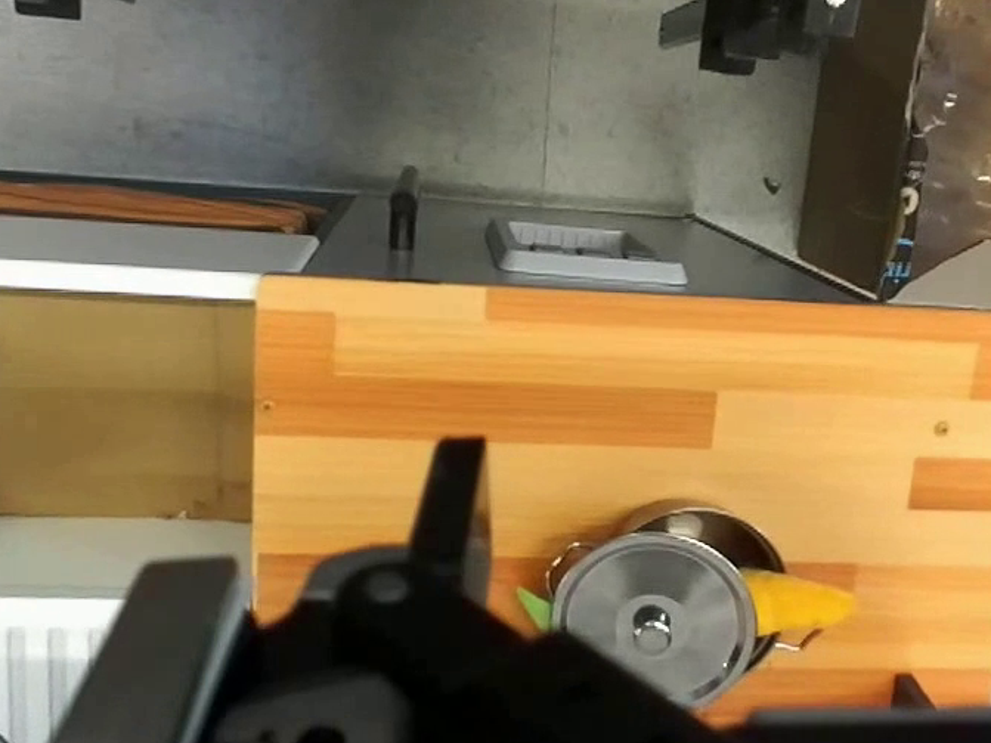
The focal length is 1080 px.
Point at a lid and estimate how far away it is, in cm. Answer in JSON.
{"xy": [653, 600], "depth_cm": 51.4}
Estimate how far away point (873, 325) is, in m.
0.545
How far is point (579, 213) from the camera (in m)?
0.975
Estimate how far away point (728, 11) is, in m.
0.394
